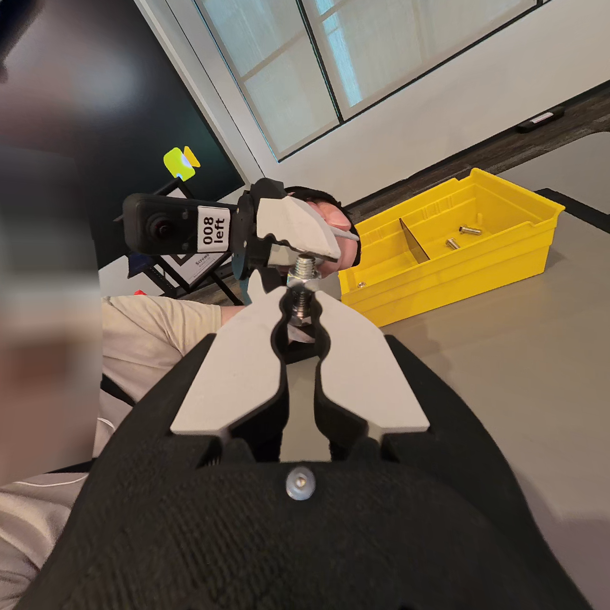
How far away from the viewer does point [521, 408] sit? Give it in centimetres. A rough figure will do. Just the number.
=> 27
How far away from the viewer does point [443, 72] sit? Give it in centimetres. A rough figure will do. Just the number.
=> 210
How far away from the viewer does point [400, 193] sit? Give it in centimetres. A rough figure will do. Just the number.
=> 251
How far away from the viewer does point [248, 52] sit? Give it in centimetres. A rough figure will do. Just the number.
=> 215
